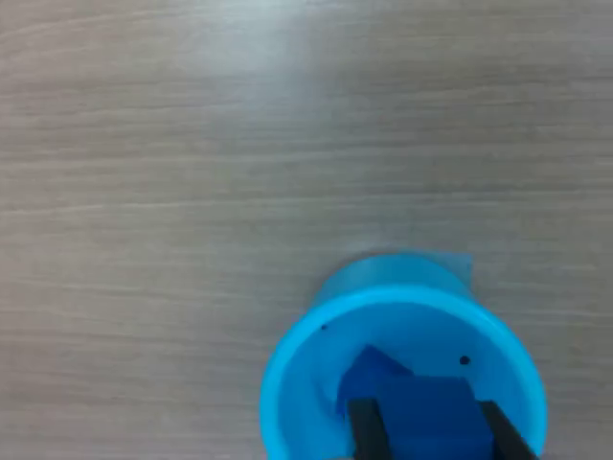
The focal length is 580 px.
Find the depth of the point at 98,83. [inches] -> It's roughly 10.4 in from the lens.
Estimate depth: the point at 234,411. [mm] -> The depth is 296 mm.
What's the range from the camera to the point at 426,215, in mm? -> Approximately 262 mm.
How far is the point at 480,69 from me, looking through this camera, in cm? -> Approximately 24.6 cm.
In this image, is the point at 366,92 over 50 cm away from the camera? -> no
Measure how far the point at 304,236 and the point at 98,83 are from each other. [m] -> About 0.115 m apart.
